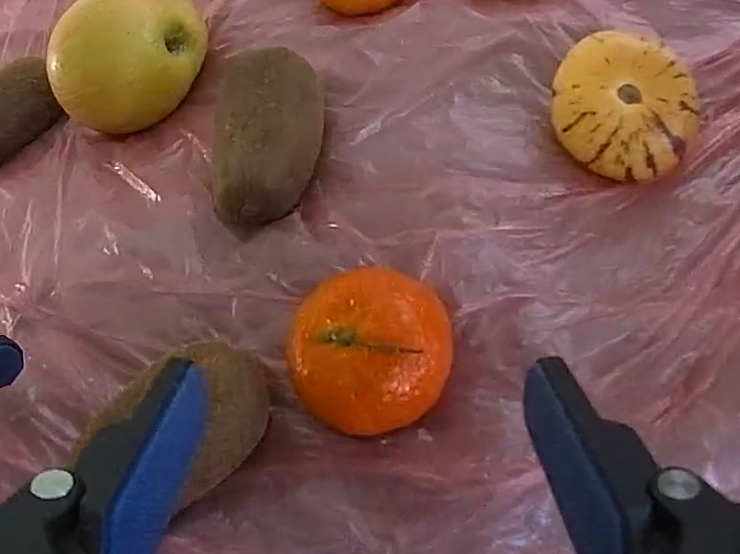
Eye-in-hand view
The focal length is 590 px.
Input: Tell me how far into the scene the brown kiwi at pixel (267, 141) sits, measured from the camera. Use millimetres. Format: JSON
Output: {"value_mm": 197}
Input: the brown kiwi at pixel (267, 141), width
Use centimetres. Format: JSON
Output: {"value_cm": 3.8}
